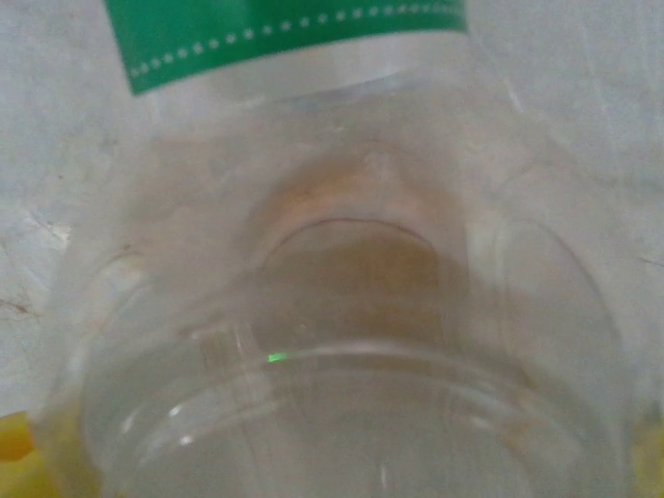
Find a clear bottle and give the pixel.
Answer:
(332, 312)

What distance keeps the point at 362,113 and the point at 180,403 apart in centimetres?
7.8

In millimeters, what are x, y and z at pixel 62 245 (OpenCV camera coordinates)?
(-57, -1, 87)

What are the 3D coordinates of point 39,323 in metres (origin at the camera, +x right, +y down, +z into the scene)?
(-0.067, 0.017, 0.093)

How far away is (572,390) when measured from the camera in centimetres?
9.3

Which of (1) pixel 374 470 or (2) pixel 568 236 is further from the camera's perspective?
(1) pixel 374 470

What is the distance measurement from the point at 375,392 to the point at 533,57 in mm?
77

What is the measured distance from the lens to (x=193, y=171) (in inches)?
3.16

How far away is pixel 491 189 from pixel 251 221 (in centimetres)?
4.8

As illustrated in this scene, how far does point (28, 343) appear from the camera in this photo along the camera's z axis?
9.5 centimetres

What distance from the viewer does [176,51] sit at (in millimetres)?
72

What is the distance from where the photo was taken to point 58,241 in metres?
0.087

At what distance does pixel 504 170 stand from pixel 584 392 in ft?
0.184

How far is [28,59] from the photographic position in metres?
0.075

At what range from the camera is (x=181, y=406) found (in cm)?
9.7

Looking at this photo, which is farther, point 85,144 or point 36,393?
point 36,393

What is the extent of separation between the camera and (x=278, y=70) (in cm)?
7.3
